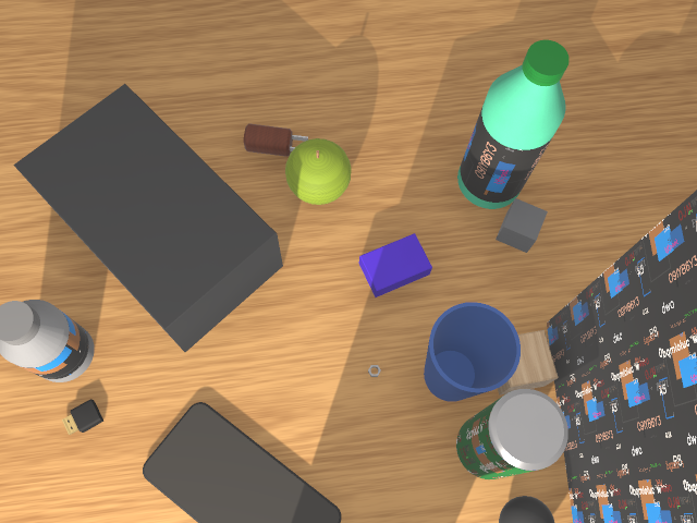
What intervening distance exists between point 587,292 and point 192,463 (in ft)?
1.111

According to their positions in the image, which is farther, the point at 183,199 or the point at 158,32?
the point at 158,32

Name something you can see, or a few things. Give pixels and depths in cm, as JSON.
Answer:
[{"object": "bottle", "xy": [514, 128], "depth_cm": 52.9}, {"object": "phone", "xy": [230, 475], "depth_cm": 56.2}, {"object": "block", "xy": [394, 265], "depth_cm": 61.3}]

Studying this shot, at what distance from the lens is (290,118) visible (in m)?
0.685

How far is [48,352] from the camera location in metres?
0.525

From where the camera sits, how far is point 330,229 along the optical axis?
25.43 inches

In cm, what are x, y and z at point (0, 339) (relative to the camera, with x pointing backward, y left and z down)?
(-49.8, 24.7, 5.5)

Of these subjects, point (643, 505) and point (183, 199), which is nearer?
point (643, 505)

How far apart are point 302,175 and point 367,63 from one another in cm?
17.2

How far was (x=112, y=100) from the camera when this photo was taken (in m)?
0.595

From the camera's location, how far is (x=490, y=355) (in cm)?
55.7

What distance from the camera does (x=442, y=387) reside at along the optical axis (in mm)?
528

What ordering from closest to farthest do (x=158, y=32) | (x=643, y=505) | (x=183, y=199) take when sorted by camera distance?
1. (x=643, y=505)
2. (x=183, y=199)
3. (x=158, y=32)

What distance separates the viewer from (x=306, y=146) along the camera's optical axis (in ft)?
2.022

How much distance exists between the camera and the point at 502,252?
2.108ft

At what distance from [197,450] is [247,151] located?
280 mm

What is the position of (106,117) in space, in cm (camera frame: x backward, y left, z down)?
(-58.9, 20.4, -12.2)

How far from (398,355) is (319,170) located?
0.175 metres
